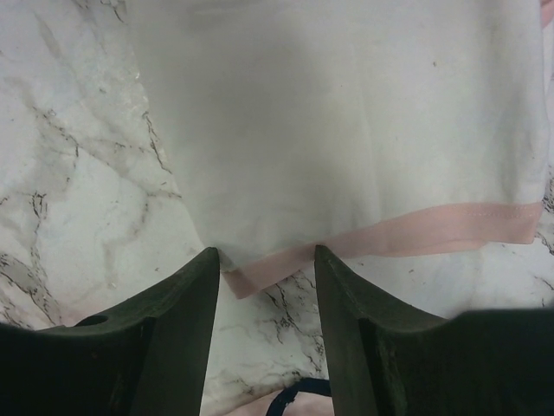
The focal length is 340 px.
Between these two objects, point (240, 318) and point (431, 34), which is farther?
point (240, 318)

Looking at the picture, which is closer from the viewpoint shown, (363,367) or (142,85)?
(363,367)

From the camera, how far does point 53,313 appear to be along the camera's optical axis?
182 millimetres

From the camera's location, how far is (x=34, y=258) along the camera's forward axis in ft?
0.578

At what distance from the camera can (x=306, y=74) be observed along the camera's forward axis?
140mm

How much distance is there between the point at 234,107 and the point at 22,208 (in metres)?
0.121

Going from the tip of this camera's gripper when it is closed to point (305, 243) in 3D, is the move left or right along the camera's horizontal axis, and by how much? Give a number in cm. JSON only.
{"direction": "right", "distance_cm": 1.8}

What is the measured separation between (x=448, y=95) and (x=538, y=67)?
3.5 cm

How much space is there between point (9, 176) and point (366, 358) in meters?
0.189

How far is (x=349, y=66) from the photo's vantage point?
139 millimetres

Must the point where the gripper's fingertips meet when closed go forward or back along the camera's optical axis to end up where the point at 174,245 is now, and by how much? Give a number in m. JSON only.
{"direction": "forward", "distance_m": 0.020}

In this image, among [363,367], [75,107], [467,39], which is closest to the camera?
[363,367]

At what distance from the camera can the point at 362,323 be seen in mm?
67

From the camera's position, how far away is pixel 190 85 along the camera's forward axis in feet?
0.476

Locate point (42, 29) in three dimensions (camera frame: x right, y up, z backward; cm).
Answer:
(-10.6, 8.1, -15.1)

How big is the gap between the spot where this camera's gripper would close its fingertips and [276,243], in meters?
0.012

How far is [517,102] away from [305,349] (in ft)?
0.488

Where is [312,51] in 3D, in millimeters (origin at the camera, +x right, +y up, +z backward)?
(14, 64, -138)

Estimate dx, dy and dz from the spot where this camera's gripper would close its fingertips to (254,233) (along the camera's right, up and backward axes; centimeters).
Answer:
(-0.6, 0.9, -1.0)

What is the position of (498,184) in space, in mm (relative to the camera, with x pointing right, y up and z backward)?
(96, 11, -148)

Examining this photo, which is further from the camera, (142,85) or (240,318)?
(240,318)

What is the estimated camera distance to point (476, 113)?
0.141 meters

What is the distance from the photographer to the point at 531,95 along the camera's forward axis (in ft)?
0.450

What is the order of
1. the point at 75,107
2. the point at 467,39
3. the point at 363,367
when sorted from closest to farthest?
1. the point at 363,367
2. the point at 467,39
3. the point at 75,107

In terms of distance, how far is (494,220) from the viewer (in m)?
0.152

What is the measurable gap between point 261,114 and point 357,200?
5.7 cm

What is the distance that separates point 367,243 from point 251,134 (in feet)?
0.238
